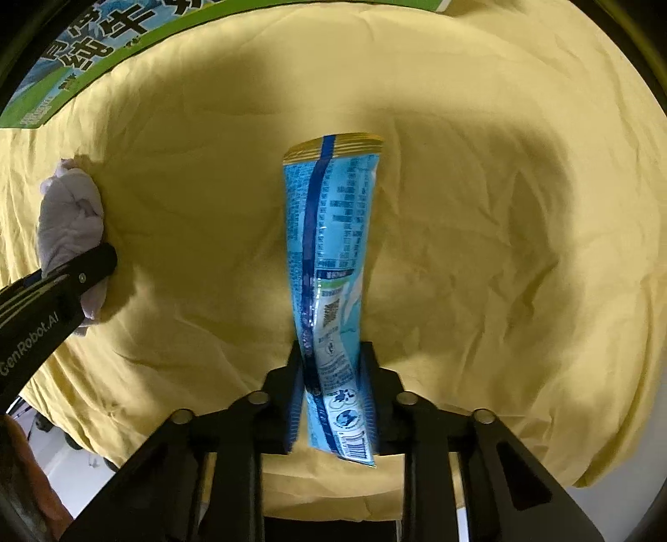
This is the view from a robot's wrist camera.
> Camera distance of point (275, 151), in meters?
approximately 0.103 meters
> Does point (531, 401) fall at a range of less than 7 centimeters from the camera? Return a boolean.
false
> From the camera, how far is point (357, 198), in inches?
approximately 3.5 inches
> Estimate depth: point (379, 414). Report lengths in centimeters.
approximately 7.3 centimeters
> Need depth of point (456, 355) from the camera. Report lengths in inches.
approximately 5.0 inches
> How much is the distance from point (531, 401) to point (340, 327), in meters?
approximately 0.164 meters
